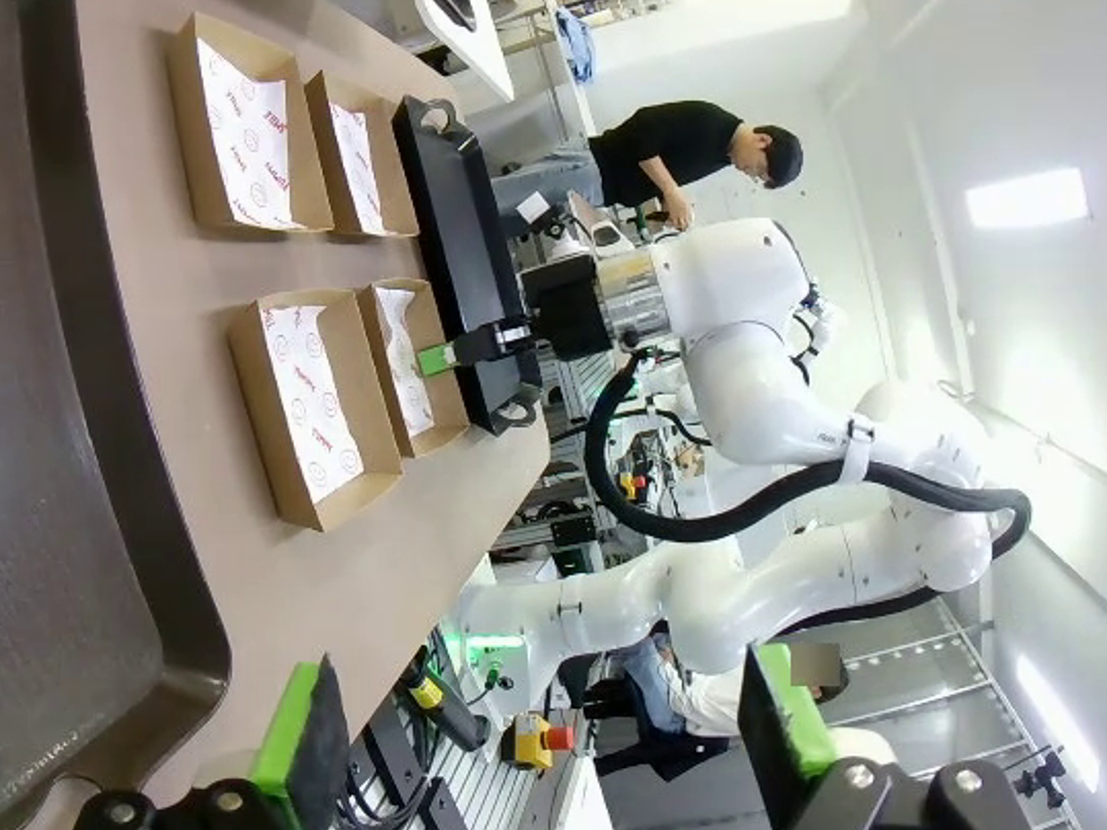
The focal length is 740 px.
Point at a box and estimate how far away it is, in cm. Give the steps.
Position in the image: (341, 331)
Opposite edges: (285, 294), (347, 516)
Size in the image = sqrt((347 - 285)^2 + (516 - 294)^2) = 230 px
Actual size: about 15.4 cm
Depth = focal length * actual size / size in the image = 740 * 15.4 / 230 = 49.5 cm
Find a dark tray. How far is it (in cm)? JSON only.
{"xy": [54, 639], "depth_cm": 24.7}
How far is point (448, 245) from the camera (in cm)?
83.1
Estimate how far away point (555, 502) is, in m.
2.77
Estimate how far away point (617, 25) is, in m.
4.32
